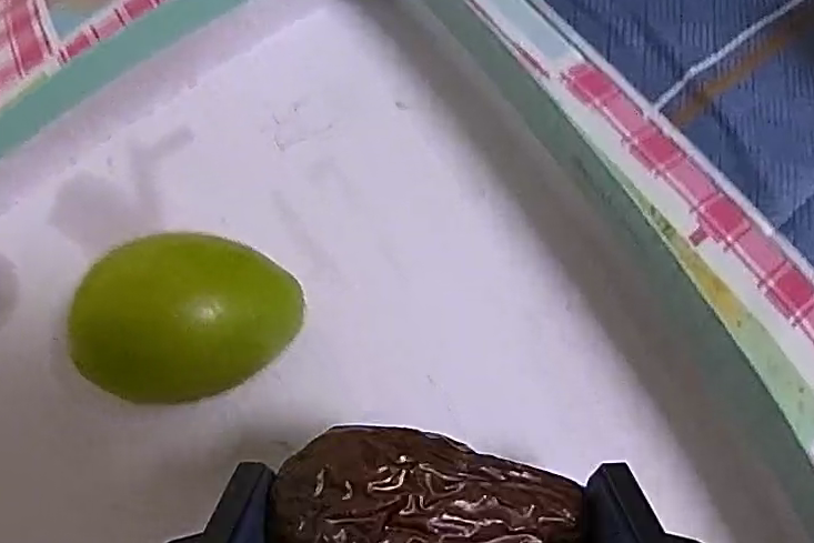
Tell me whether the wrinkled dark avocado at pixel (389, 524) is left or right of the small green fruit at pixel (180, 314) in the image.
Right.
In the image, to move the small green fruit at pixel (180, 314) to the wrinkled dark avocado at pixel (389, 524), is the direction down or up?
Down.
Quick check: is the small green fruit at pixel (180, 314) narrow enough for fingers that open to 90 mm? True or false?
True.
